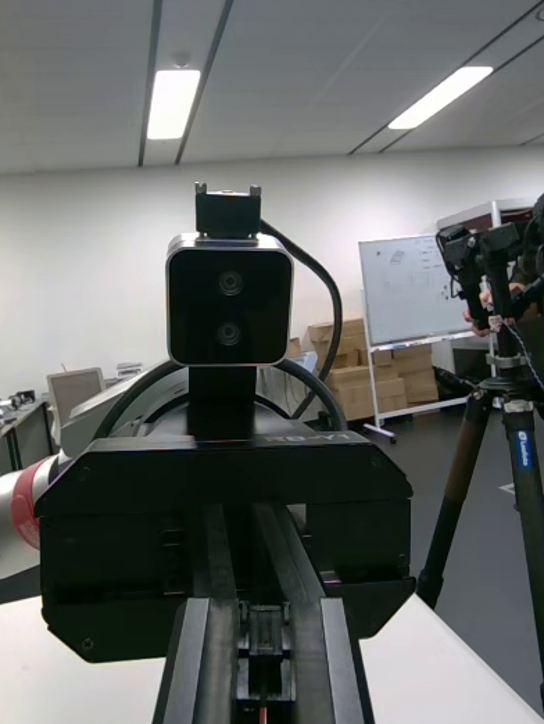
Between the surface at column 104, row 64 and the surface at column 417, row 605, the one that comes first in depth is the surface at column 417, row 605.
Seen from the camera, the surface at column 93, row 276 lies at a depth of 4.90 meters.
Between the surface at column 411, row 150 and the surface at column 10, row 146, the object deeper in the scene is the surface at column 411, row 150.
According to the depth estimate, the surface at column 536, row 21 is 3.36 meters from the camera.
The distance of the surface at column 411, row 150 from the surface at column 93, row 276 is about 3.48 meters.
